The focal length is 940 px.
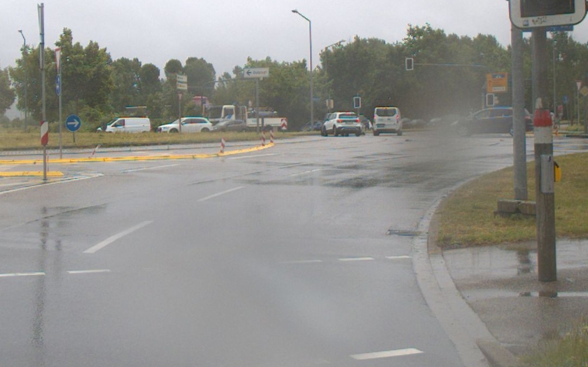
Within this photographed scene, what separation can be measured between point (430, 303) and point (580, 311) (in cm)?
124

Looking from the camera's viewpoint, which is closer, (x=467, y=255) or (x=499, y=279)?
(x=499, y=279)

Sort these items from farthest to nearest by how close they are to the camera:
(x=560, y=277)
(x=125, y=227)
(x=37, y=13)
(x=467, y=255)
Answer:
(x=37, y=13)
(x=125, y=227)
(x=467, y=255)
(x=560, y=277)

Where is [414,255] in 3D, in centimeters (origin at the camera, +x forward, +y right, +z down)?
(1052, 130, 74)

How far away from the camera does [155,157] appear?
28324 millimetres

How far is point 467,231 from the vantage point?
468 inches

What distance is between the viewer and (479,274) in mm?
9171

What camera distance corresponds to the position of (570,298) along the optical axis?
7994 mm

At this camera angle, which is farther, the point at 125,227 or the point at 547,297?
the point at 125,227

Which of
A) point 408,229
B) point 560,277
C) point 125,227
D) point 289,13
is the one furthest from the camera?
point 289,13

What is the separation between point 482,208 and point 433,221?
5.67ft

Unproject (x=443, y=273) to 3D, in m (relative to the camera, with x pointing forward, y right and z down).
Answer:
(9.42, 1.44, 0.83)

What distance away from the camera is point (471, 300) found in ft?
26.5

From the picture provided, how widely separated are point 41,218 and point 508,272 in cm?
1362

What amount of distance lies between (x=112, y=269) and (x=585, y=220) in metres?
6.34

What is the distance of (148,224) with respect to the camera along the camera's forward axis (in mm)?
12796

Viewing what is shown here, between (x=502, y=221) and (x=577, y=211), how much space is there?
1.86m

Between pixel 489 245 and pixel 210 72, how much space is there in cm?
3527

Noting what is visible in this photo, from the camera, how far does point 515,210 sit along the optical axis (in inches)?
508

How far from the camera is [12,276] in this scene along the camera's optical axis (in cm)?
864

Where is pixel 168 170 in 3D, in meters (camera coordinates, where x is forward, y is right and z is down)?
(23.17, -3.10, -0.29)

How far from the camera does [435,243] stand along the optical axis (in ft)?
36.3
